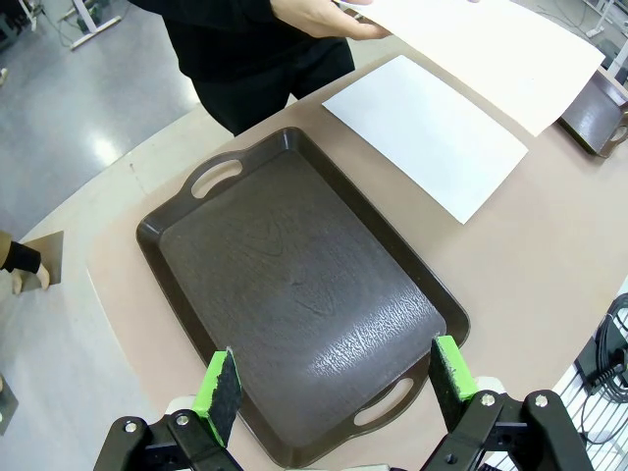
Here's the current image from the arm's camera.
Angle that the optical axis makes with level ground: 68°
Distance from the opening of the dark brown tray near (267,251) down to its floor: 1.9 cm
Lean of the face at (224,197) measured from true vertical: 89°
